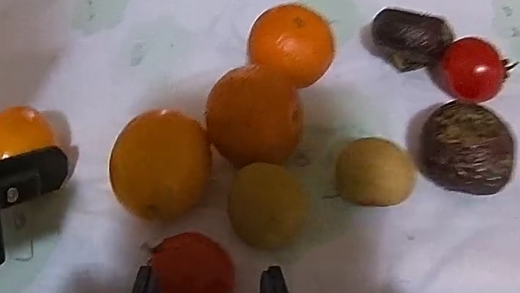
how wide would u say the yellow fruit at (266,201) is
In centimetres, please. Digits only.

2.7

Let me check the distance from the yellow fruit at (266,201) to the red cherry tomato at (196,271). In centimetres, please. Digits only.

3.2

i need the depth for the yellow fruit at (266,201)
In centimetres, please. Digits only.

14.3

